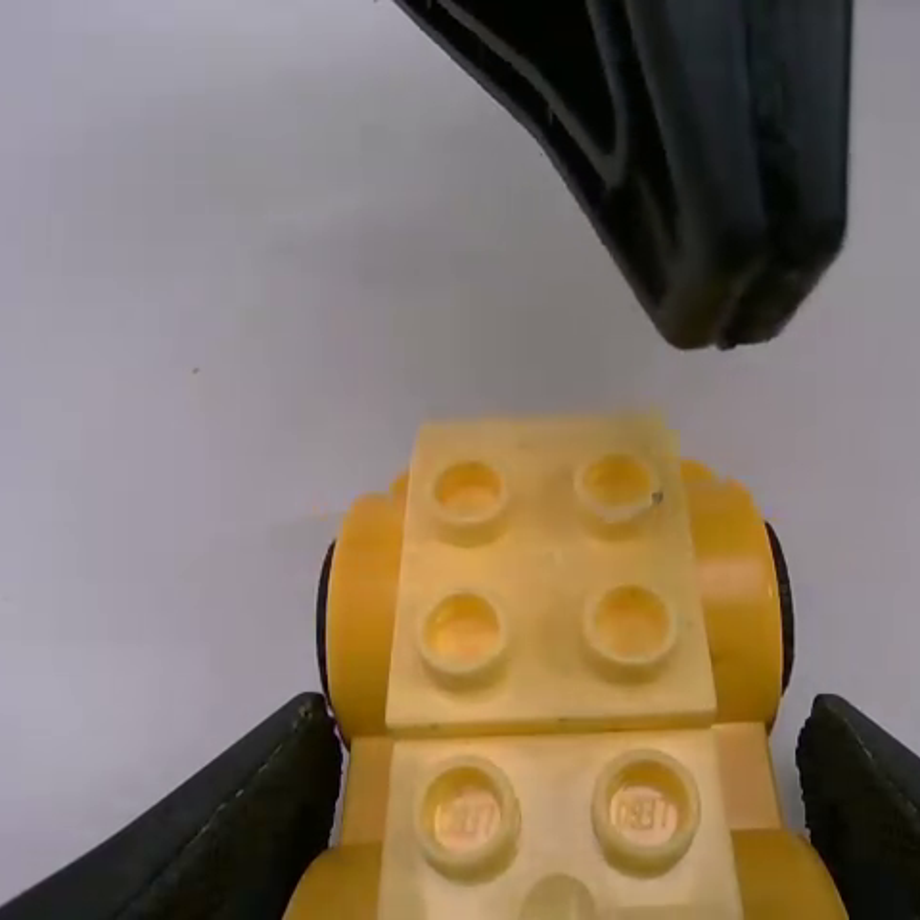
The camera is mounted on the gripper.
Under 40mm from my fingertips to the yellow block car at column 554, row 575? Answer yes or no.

Yes

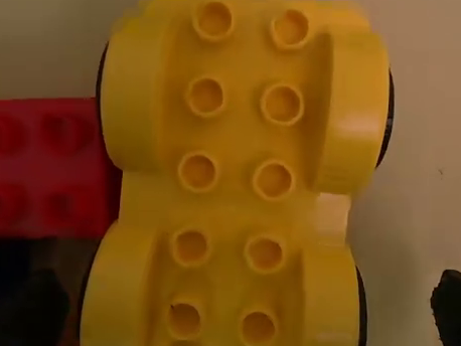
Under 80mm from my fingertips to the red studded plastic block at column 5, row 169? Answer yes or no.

Yes

